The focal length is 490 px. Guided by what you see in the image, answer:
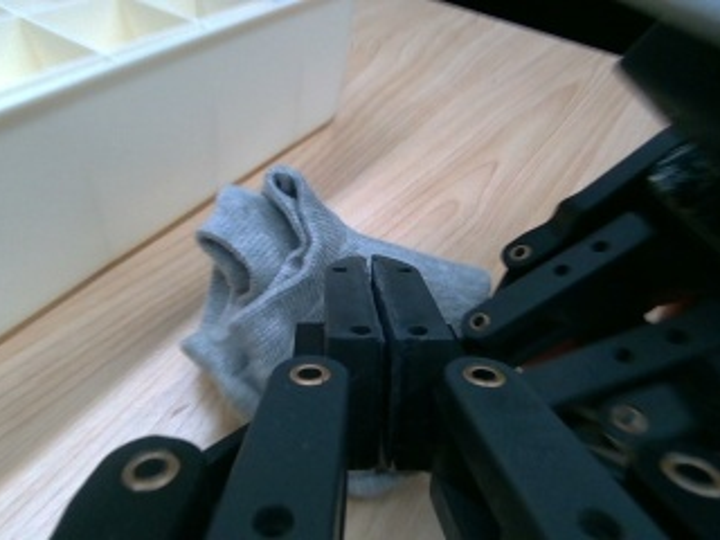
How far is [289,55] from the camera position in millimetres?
209

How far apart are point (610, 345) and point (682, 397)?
0.018 metres

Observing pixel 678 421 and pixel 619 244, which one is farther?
pixel 619 244

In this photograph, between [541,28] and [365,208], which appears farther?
[541,28]

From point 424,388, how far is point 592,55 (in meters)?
0.421

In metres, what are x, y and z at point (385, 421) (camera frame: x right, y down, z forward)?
(0.004, 0.024, 0.079)

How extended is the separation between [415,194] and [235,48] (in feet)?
0.357

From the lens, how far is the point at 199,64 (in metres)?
0.166

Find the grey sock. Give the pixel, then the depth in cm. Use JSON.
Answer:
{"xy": [293, 280], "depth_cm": 11.5}

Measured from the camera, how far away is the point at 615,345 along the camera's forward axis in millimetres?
90

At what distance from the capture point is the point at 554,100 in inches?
13.41

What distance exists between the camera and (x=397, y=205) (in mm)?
236

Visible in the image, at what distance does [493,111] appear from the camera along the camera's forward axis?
31.8 cm

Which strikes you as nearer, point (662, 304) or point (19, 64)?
point (662, 304)

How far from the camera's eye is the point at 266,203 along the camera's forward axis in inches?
5.21

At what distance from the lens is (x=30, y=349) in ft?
0.502

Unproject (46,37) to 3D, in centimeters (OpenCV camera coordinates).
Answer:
(-14.6, -10.8, 21.4)

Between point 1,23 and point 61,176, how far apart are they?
141 mm
